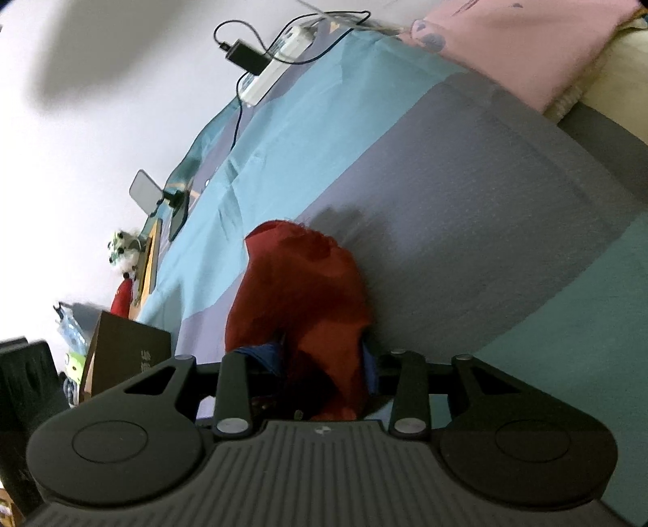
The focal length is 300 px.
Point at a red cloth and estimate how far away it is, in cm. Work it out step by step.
Pixel: (299, 300)
Opposite edges: (228, 317), (369, 322)
Size in pixels = √((369 - 228)² + (322 - 317)²) = 141 px
Actual size ≈ 6.4 cm
Distance = focal length · actual size / size in pixels = 300 · 6.4 / 141 = 13.6 cm
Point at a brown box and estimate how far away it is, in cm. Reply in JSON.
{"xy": [125, 348], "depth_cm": 31.5}
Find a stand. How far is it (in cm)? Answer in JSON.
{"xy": [149, 192], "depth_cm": 50.2}
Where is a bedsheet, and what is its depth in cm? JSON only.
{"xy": [465, 226], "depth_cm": 14.3}
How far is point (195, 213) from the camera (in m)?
0.437
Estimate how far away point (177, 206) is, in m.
0.572
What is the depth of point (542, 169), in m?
0.118
